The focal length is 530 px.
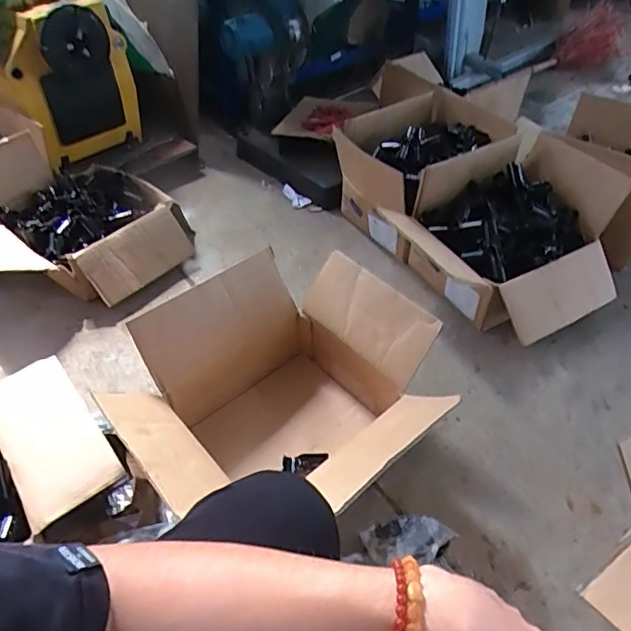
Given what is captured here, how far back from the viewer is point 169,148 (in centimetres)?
171.9

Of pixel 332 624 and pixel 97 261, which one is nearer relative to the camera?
pixel 332 624

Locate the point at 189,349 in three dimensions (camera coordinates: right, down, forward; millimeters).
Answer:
(-227, 61, 952)

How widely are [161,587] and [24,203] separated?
1.366 meters

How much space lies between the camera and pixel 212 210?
149.7 centimetres

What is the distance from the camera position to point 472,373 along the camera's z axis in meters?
1.099

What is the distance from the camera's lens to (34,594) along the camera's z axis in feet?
0.912

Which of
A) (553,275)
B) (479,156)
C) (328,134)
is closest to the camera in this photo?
(553,275)

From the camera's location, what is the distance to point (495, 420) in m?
1.012

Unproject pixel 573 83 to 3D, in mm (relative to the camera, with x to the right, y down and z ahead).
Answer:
(1195, -1076, 2437)

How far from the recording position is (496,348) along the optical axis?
1.153 metres

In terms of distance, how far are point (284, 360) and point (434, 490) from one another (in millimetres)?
372

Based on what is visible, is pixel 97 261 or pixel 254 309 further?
pixel 97 261

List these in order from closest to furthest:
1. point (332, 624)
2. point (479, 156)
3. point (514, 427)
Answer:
point (332, 624) → point (514, 427) → point (479, 156)

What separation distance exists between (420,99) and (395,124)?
0.322ft

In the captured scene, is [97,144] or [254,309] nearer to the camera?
[254,309]

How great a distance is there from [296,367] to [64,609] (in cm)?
78.1

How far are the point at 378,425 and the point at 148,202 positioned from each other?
0.941 metres

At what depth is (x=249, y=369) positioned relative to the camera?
3.372 feet

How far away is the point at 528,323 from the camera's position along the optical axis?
3.611 ft

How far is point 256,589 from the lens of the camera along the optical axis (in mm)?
318

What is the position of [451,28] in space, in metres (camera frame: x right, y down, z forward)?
(0.558, -1.182, 2.163)

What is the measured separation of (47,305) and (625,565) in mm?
1262
